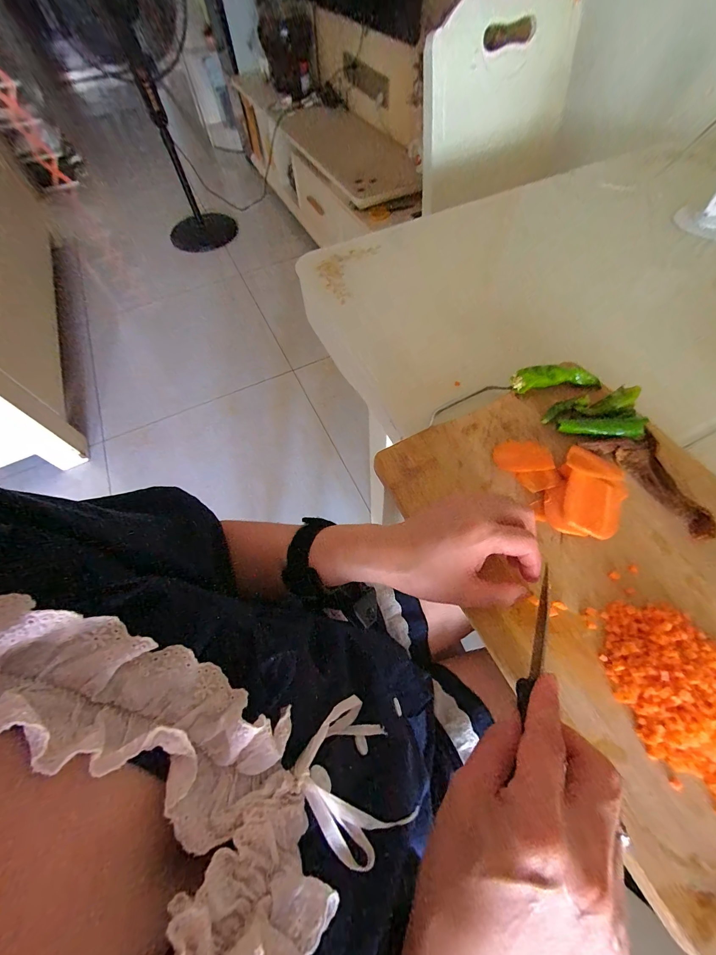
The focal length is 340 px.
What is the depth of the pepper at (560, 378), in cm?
33.7
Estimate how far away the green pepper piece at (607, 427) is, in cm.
30.6
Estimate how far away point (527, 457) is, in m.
0.302
